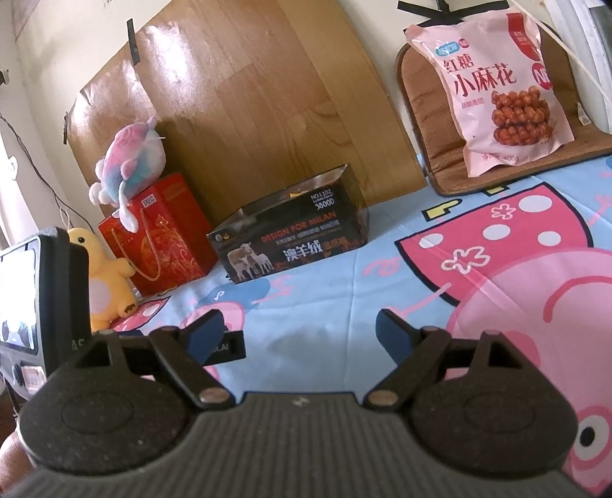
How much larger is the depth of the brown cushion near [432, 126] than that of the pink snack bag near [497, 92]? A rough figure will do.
13 cm
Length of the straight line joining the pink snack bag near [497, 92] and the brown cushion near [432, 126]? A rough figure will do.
14 cm
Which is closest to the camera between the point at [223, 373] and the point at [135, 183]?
The point at [223, 373]
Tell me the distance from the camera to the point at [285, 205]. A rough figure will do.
33 cm
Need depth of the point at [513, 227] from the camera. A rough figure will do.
20 cm
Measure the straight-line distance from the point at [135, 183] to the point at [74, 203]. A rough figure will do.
46 cm
